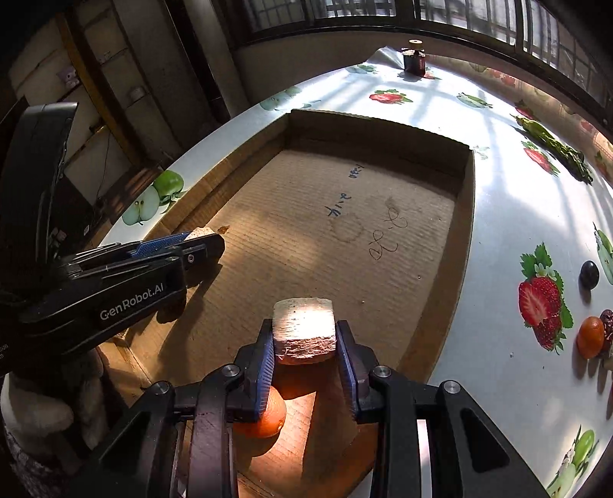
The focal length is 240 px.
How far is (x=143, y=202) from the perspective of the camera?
9.26 inches

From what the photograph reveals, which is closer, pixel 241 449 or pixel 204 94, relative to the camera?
pixel 241 449

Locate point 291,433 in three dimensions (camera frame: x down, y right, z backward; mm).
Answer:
(93, -6, -106)

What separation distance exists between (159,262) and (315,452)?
4.93 inches

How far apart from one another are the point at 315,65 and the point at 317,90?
48.06 inches

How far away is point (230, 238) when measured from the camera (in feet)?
0.611

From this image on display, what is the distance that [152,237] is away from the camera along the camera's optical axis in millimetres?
166

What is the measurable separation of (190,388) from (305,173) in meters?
0.197

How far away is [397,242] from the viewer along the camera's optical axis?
6.09 inches

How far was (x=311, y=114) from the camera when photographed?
0.722 feet

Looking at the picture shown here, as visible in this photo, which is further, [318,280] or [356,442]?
[318,280]

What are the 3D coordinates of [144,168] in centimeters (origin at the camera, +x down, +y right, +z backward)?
(-53.7, -88.6, -102.0)

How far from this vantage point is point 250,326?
0.470ft

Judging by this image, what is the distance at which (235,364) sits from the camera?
8.3 centimetres

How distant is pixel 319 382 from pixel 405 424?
0.073m

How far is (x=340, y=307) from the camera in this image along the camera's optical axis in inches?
5.46

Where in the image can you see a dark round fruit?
[589, 274]

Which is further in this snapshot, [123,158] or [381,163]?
[123,158]

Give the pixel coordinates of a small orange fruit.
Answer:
(264, 420)

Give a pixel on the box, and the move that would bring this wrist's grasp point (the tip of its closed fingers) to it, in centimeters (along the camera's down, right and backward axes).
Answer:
(345,215), offset (-7.4, 3.1, -4.5)
